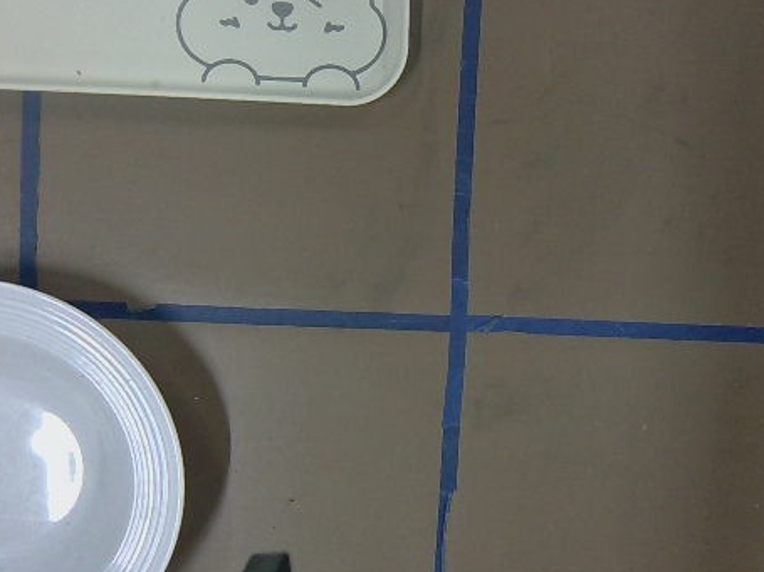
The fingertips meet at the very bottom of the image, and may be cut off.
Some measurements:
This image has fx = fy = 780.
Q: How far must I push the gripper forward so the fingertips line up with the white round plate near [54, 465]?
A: Approx. 27.6 cm.
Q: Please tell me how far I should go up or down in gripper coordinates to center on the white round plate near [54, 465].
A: 7.6 cm down.
